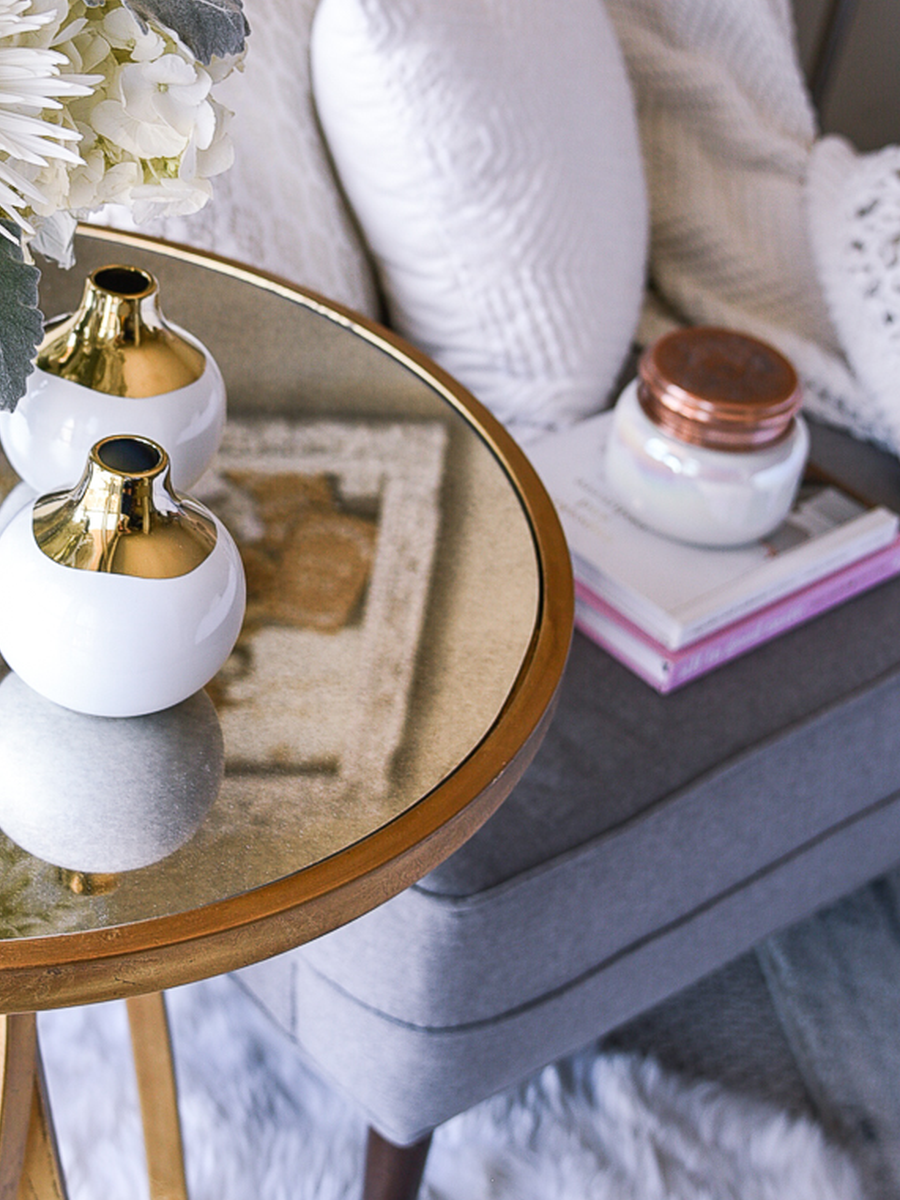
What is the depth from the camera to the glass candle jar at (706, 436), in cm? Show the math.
Opposite edges: (706, 326), (706, 547)
Actual size across the view ≈ 14.3 cm
Size in the image = 547 - 326 = 221 px
Focal length ≈ 1770 px
Depth = focal length · actual size / size in the image = 1770 · 14.3 / 221 = 114.5 cm
